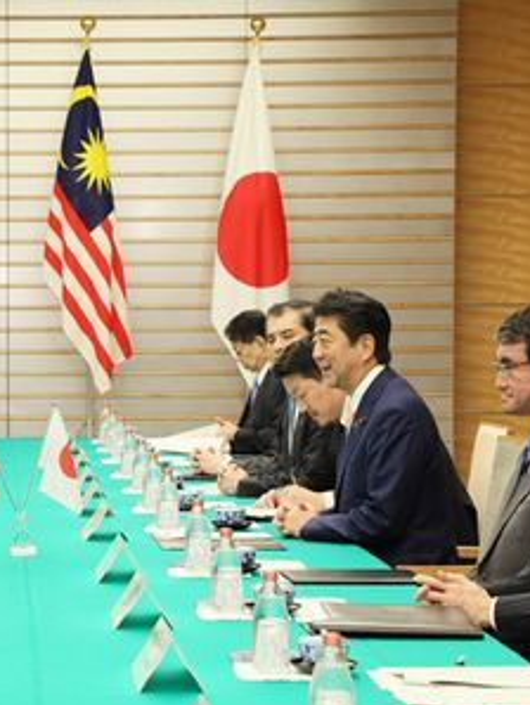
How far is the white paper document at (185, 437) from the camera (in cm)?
794.5
